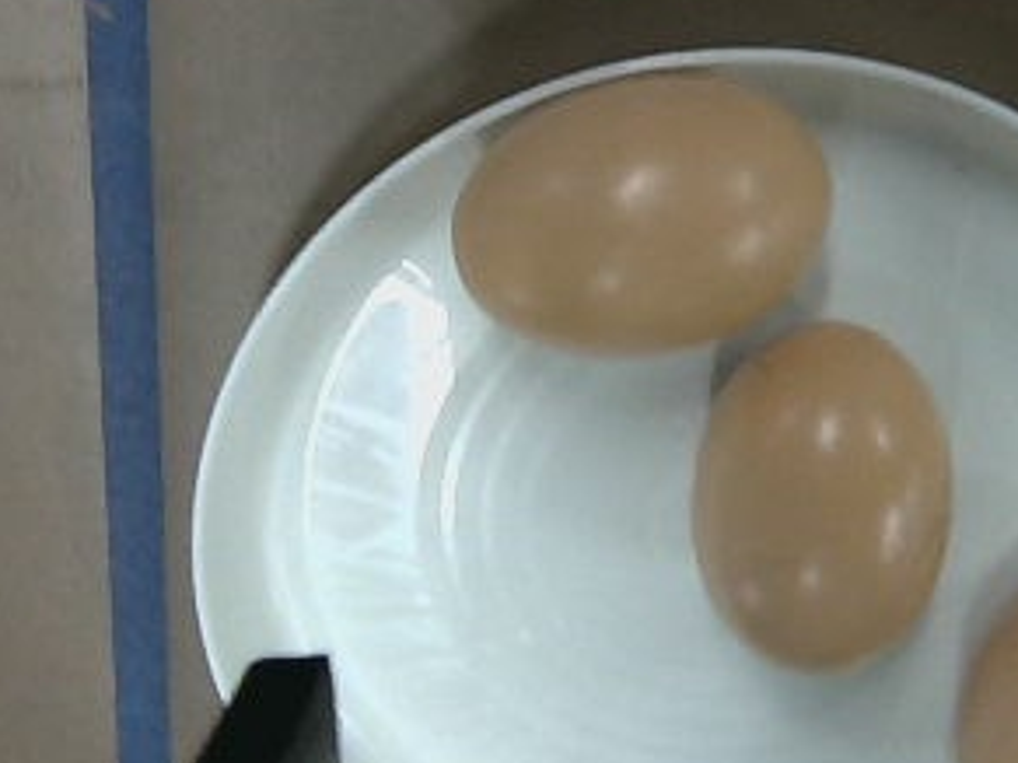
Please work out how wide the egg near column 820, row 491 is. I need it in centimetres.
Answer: about 4.3 cm
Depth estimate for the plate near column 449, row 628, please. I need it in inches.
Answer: about 11.7 in
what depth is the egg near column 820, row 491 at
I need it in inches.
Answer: about 10.2 in
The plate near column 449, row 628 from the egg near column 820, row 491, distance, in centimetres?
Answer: about 8.2 cm
